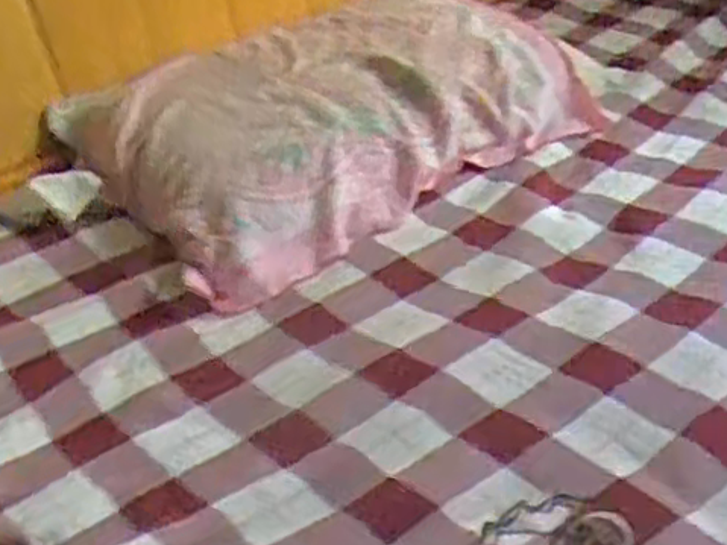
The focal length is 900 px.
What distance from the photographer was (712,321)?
775mm

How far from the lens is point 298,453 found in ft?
2.38

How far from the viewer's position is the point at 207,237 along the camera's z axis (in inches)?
35.96

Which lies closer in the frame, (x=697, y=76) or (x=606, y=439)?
(x=606, y=439)

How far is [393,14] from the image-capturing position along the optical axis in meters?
1.15

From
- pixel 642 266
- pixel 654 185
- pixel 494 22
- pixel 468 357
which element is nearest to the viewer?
pixel 468 357

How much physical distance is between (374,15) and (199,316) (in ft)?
1.65

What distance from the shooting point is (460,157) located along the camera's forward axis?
1.02 m

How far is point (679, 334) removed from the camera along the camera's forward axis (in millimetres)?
770

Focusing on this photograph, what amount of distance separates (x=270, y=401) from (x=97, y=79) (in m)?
0.63

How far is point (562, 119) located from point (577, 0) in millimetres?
316

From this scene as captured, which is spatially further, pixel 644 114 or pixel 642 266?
pixel 644 114

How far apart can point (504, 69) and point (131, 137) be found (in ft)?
1.53

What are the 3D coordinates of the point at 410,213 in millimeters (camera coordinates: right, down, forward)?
(51, -64, 982)

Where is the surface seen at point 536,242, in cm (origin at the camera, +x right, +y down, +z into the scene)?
(17.5, -3.1, 92.0)

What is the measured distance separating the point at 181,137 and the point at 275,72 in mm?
280

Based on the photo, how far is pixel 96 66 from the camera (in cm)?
117.7

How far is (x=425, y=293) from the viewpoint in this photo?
34.29 inches

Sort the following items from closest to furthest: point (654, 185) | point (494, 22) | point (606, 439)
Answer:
point (606, 439)
point (654, 185)
point (494, 22)

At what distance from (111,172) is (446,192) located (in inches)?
14.67

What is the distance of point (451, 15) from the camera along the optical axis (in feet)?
3.74

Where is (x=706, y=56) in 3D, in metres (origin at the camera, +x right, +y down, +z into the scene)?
(0.452, -0.284, 1.196)
